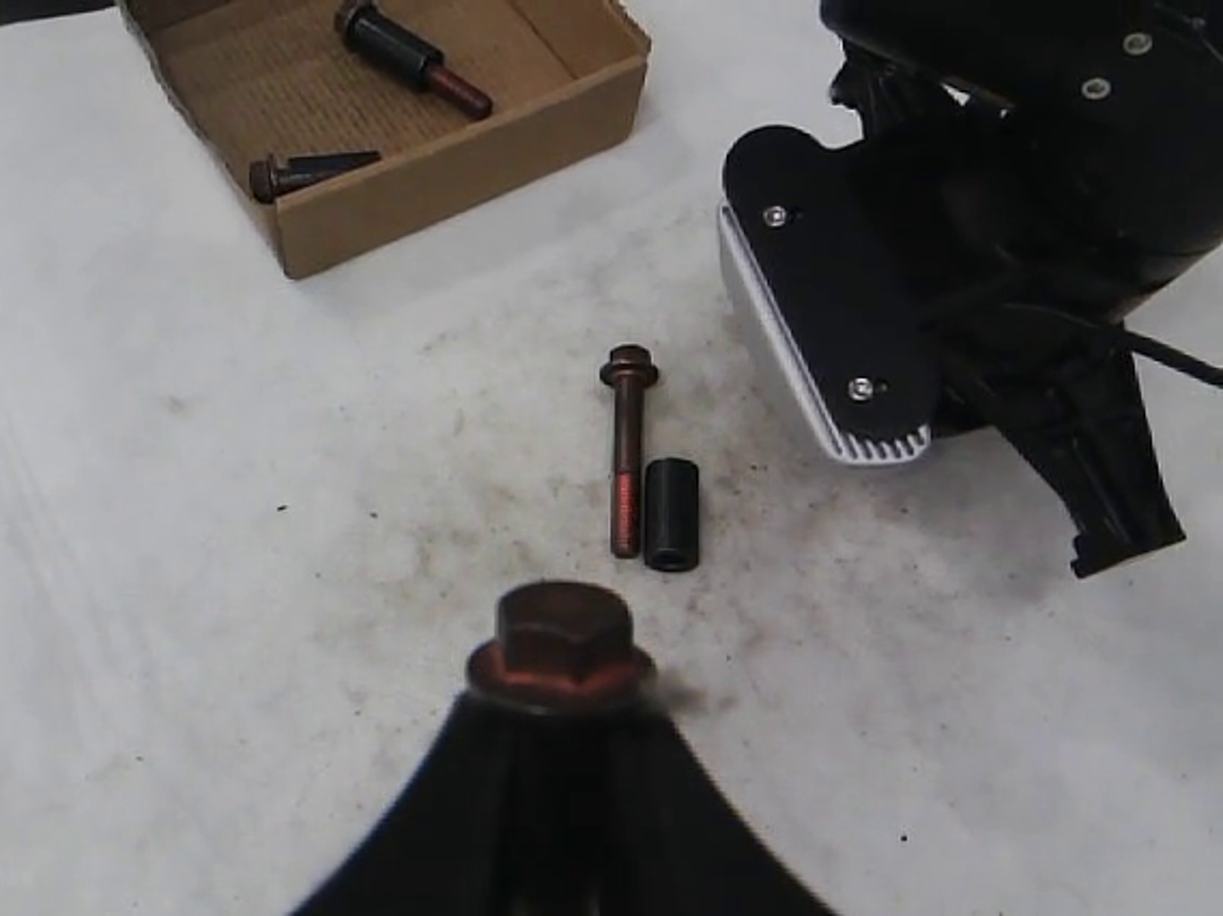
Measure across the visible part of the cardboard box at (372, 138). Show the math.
Real span: about 16.4 cm
Endpoints: (205, 138), (624, 138)
Span in pixels = 624 - 205 = 419 px
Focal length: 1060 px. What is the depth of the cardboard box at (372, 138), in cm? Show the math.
Distance = focal length * real span / span in pixels = 1060 * 16.4 / 419 = 41.5 cm
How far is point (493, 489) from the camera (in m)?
0.350
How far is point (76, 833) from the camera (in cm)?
29.3
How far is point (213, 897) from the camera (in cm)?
28.7
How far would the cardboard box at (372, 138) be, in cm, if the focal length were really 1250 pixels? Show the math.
Distance = focal length * real span / span in pixels = 1250 * 16.4 / 419 = 48.9 cm
